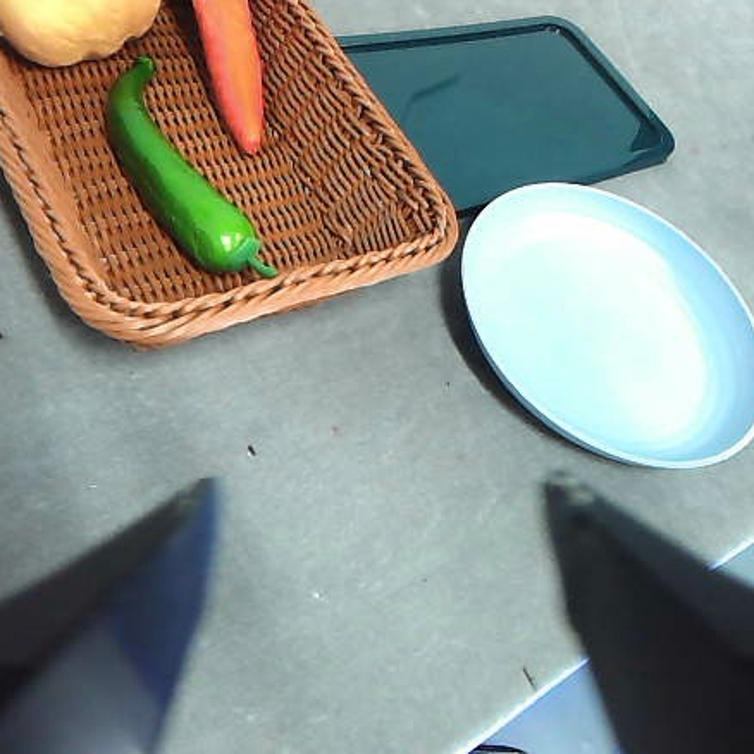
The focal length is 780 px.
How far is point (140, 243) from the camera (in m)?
0.39
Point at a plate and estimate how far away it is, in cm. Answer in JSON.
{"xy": [613, 319], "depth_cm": 48.7}
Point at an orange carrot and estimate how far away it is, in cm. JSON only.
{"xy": [226, 30], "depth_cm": 44.0}
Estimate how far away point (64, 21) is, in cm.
39.8
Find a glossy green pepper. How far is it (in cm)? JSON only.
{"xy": [174, 183], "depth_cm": 37.8}
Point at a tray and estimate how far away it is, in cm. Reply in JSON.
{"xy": [501, 100], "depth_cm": 57.0}
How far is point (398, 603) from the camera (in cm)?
34.3
